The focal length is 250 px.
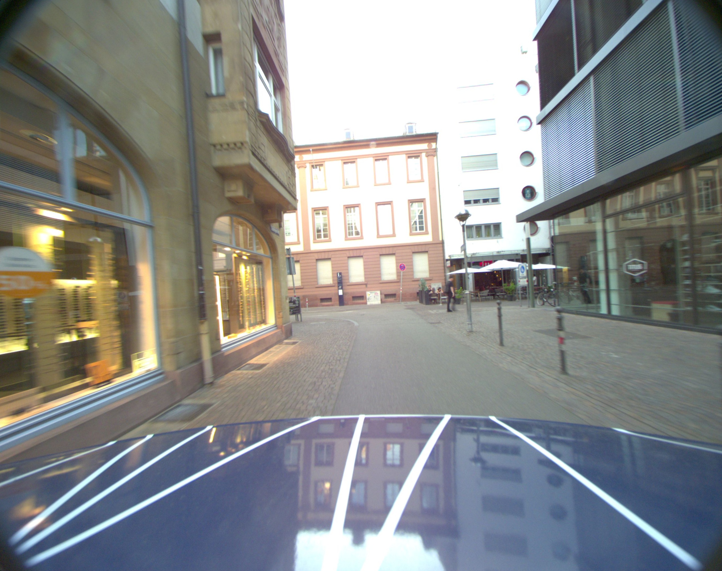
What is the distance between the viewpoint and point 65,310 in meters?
7.24

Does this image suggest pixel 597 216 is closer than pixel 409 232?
Yes

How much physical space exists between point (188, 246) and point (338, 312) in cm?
1485

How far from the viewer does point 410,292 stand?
2111 cm

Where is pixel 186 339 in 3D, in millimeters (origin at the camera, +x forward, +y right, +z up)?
(3881, -2694, -779)

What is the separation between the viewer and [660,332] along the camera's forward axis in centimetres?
628

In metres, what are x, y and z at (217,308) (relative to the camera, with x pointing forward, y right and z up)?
(6.07, -3.47, -0.49)

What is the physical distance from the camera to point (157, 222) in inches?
140

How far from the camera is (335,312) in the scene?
745 inches

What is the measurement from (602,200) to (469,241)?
1341 cm

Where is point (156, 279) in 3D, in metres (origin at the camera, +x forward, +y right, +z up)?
(3.52, -2.86, 0.12)

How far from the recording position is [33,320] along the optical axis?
2.64 m

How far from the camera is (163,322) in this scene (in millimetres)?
3531

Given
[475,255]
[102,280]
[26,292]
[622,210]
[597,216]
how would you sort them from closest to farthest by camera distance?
1. [26,292]
2. [102,280]
3. [622,210]
4. [597,216]
5. [475,255]

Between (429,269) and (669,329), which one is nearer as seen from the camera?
(669,329)

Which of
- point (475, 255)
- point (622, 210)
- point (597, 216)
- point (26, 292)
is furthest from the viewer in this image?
point (475, 255)

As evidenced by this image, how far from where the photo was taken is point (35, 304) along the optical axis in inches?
92.3

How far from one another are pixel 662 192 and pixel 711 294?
8.81 feet

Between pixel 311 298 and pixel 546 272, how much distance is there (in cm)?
1952

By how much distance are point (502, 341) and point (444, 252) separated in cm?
1503

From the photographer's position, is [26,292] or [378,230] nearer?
[26,292]

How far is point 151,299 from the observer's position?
137 inches

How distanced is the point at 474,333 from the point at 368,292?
1333 cm
